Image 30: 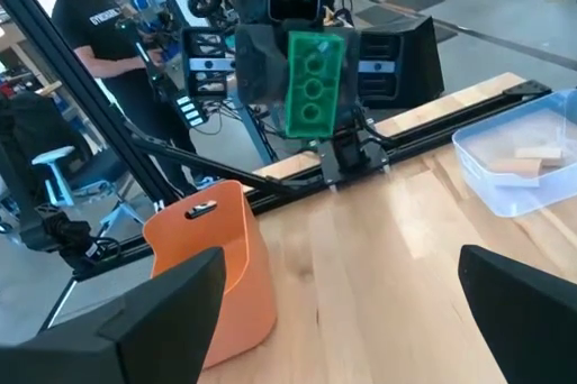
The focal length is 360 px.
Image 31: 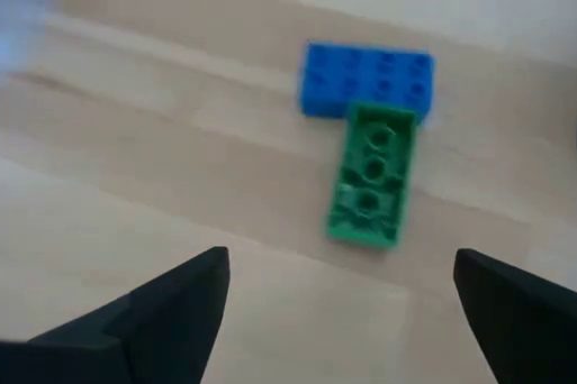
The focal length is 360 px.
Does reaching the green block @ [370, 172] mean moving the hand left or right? right
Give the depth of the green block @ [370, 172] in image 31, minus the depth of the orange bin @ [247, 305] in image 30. -254 millimetres
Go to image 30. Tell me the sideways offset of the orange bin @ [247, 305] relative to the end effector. 87 millimetres left
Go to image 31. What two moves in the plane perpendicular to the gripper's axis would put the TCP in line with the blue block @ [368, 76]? 16 millimetres right / 49 millimetres up
